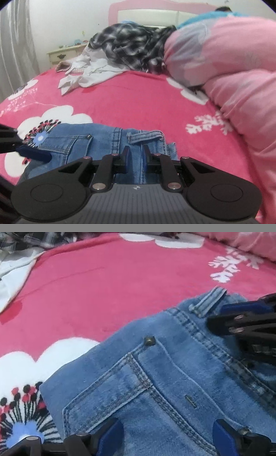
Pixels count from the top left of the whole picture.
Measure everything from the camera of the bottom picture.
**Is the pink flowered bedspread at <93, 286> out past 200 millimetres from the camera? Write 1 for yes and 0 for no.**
1

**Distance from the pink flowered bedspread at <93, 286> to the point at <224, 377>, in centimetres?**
24.3 centimetres

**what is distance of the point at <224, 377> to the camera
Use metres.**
0.167 metres

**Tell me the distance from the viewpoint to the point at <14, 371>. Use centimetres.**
24.6 centimetres

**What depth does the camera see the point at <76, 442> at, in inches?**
3.7 inches

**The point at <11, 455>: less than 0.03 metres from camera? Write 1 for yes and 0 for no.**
0

